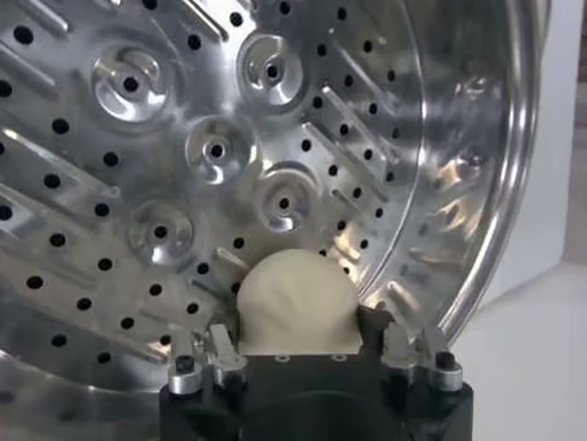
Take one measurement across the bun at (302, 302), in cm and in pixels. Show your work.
Physical size ≈ 7.3 cm
Opposite edges: (237, 302), (357, 302)
Apparent size = 357 - 237 = 120 px
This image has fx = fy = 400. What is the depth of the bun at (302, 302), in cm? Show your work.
Distance from the camera = focal length × physical size / apparent size = 400 × 7.3 / 120 = 24.3 cm
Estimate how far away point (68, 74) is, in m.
0.17
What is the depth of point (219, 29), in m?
0.20
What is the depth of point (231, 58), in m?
0.20
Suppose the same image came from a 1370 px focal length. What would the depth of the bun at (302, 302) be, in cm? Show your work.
Distance from the camera = focal length × physical size / apparent size = 1370 × 7.3 / 120 = 83.3 cm
